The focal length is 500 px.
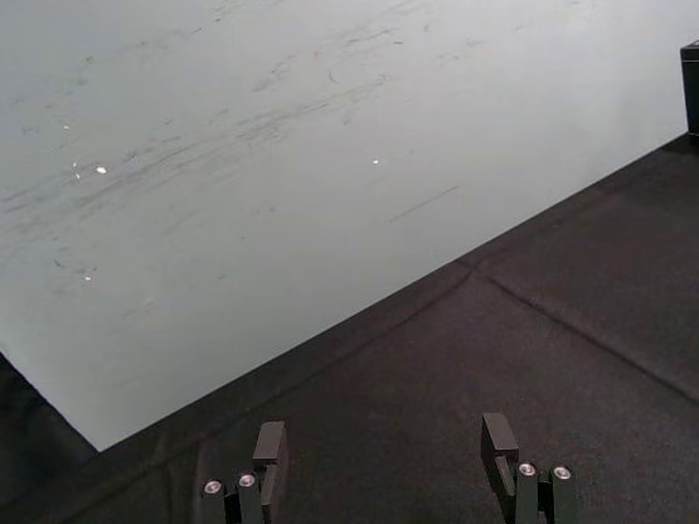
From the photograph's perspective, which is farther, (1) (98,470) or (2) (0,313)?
(2) (0,313)

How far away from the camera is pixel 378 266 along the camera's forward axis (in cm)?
69.9

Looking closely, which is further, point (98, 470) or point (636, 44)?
point (636, 44)

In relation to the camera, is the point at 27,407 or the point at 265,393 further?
the point at 27,407

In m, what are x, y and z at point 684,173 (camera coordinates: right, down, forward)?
(0.360, -0.095, 0.517)

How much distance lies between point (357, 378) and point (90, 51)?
1.590ft

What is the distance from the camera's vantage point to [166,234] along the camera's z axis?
0.638 meters

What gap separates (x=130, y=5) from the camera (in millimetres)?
576

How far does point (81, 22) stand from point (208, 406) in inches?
18.16

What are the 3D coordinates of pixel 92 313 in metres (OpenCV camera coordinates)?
(-0.330, 0.065, 0.654)

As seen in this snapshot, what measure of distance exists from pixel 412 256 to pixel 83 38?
0.487 meters

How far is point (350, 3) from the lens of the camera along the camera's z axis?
597 mm

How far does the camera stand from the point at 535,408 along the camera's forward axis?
34.0cm

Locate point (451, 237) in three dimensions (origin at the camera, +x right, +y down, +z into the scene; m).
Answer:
(0.145, -0.035, 0.707)

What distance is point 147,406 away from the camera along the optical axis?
69.5cm

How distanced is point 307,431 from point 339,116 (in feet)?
1.266

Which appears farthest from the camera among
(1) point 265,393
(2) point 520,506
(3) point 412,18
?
(3) point 412,18

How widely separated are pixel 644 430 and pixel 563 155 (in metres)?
0.521

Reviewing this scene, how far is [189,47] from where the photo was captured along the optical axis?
0.590 meters

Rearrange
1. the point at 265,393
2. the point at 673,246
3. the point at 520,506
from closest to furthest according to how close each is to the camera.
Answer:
the point at 520,506
the point at 673,246
the point at 265,393

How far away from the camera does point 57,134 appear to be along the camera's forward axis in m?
0.596

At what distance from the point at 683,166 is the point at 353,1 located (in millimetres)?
426

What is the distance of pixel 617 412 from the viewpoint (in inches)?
12.05
